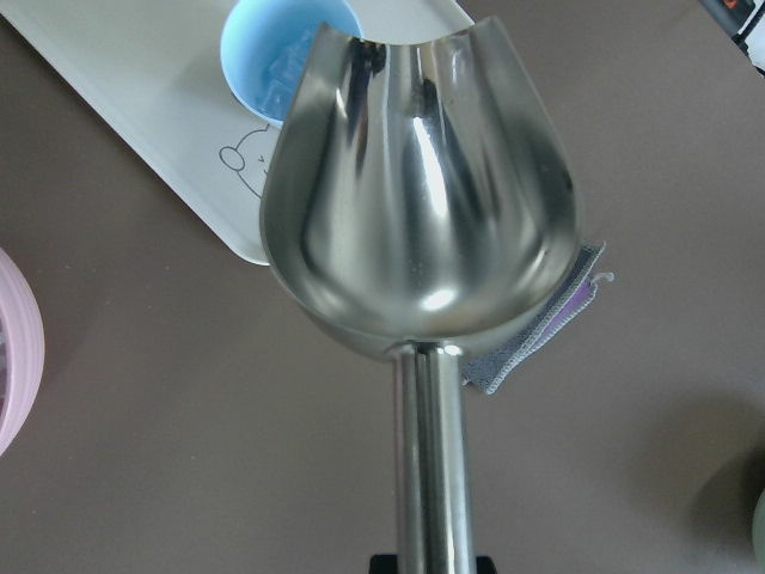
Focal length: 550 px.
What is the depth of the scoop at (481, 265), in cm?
13.2
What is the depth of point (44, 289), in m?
0.371
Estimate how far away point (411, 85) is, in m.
0.137
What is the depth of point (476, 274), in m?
0.123
